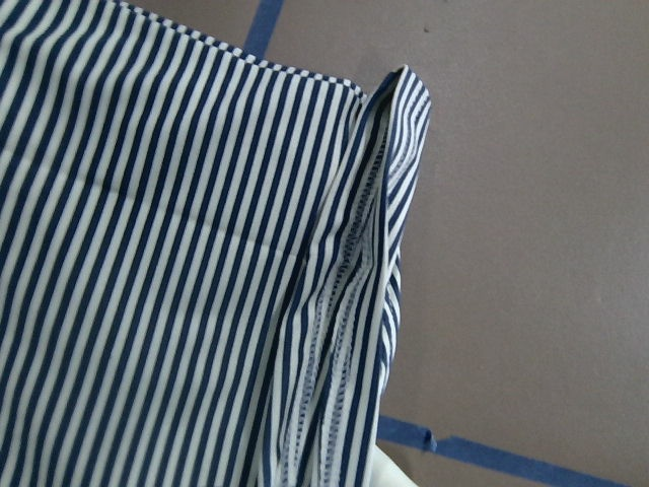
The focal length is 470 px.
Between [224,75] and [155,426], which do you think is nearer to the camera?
[155,426]

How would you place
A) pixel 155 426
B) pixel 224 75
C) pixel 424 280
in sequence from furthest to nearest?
pixel 424 280 > pixel 224 75 > pixel 155 426

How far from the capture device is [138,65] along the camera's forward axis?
7.28 inches

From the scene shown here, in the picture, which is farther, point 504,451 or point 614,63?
point 614,63

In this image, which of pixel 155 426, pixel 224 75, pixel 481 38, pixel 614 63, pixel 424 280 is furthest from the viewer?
pixel 614 63

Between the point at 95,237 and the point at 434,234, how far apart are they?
5.67 inches

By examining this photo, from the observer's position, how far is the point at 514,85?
24.1 cm

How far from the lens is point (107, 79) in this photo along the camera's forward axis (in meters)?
0.18

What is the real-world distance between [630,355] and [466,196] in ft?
0.40

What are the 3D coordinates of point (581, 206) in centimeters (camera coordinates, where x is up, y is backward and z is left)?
(1.9, -24.6, -13.4)

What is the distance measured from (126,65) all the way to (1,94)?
4.5 cm

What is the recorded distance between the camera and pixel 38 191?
17.0 centimetres

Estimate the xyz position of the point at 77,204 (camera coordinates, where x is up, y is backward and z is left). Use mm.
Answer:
(14, -174, 92)

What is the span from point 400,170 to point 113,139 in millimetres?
115

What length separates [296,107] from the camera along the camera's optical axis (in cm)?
20.0

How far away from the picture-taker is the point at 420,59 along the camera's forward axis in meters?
0.23

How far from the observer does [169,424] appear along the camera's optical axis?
6.89 inches

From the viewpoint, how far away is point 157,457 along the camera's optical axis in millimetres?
173

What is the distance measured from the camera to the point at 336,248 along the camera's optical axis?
19.5 centimetres

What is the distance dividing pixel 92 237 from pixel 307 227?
0.08m

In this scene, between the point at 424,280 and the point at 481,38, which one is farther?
the point at 481,38

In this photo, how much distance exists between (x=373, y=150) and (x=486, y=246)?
75mm

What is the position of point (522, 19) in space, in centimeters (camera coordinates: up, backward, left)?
(11.7, -24.7, -10.4)
